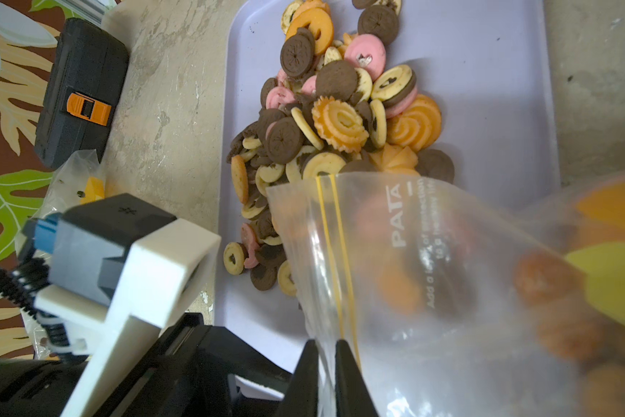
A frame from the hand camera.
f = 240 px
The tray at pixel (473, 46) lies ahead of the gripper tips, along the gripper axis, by 12.9 centimetres.
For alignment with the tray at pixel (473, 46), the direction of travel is right.
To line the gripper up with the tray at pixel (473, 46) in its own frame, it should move 9.7 centimetres right and 11.0 centimetres up.
